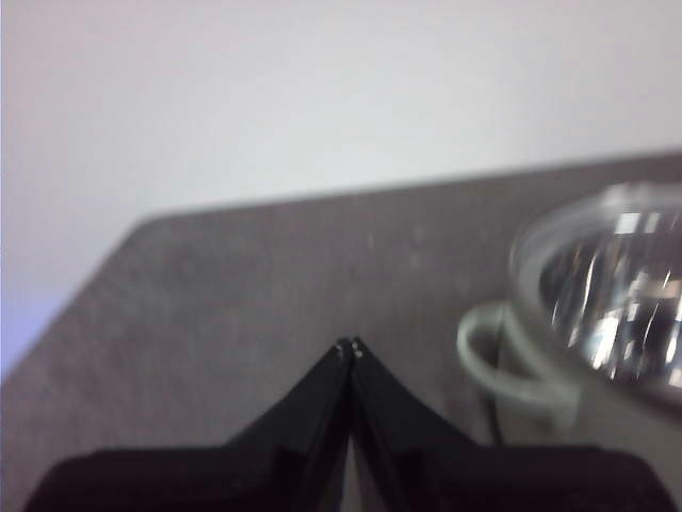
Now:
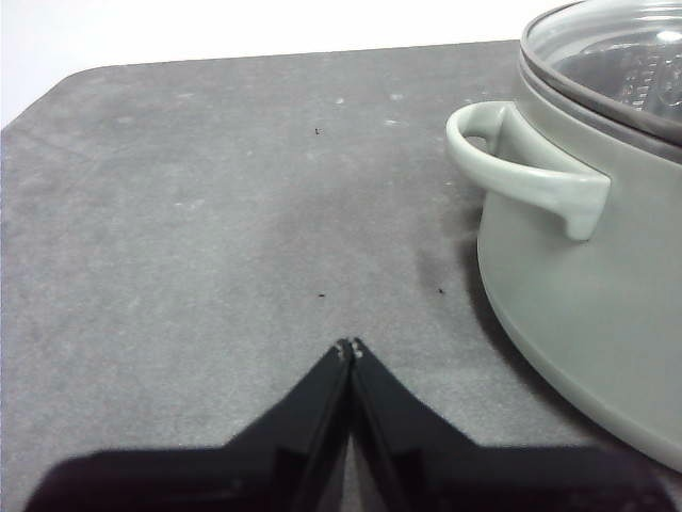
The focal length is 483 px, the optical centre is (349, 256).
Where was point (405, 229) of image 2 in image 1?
[431, 380]
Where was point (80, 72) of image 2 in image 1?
[146, 220]
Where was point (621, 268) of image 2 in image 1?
hidden
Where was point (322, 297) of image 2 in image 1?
hidden
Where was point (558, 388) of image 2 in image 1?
out of view
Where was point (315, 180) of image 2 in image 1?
[352, 328]
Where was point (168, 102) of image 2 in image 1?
[224, 249]
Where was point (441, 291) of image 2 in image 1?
hidden
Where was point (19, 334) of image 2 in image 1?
hidden
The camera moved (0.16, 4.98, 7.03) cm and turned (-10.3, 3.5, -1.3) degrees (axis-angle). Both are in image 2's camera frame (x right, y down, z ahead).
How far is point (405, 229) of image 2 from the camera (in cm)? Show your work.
Match in image 1: (431, 380)
Lens distortion: small
Without the rotation = (431, 380) rotated by (10.3, -3.5, 1.3) degrees = (397, 291)
Shift in y = 291 - 229 = 62 px
Pixels from centre = 291 - 256 = 35 px
Depth = (focal length * move down - pixels from centre * move ahead) / shift = (483 * 4.98 - 35 * 7.03) / 62 = (2405.34 - 246.05) / 62 = 2159.29 / 62 = 34.8 cm
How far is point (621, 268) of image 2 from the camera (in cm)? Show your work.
Match in image 1: hidden, so can't triangulate
Depth ≈ 16.3 cm
